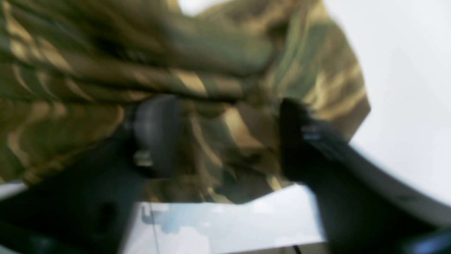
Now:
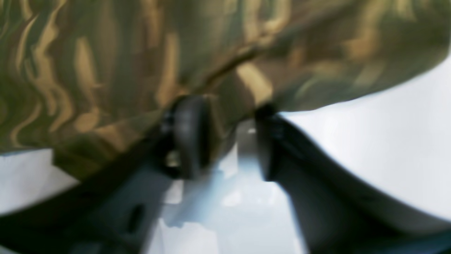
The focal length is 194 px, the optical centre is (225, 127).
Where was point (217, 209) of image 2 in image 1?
[209, 210]
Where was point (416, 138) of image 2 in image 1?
[357, 141]
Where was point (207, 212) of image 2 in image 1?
[201, 214]
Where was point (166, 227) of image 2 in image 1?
[164, 232]
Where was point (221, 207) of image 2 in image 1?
[212, 209]
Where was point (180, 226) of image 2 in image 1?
[177, 230]
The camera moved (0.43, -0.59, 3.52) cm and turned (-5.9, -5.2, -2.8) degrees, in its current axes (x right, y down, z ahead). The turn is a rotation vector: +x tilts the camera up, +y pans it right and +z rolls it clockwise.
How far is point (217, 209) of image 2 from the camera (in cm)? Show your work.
In image 1: (209, 210)
Lens distortion: small
Corrected for the turn = (209, 210) rotated by (5.9, 5.2, 2.8) degrees = (224, 187)
Parallax in y = 187 − 209 = -22 px
Pixels from centre = 187 − 127 = 60 px
Depth = (focal length × move down − pixels from centre × move ahead) / parallax = (194 × (-0.59) − 60 × 3.52) / (-22) = (-114.46 − 211.2) / (-22) = -325.66 / (-22) = 14.8 cm
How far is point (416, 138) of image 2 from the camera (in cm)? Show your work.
In image 1: (357, 141)
Lens distortion: small
Corrected for the turn = (357, 141) rotated by (5.9, 5.2, 2.8) degrees = (383, 129)
Parallax in x = 383 − 416 = -33 px
Pixels from centre = 383 − 225 = 158 px
Depth = (focal length × move right − pixels from centre × move ahead) / parallax = (194 × 0.43 − 158 × 3.52) / (-33) = (83.42 − 556.16) / (-33) = -472.74 / (-33) = 14.3 cm
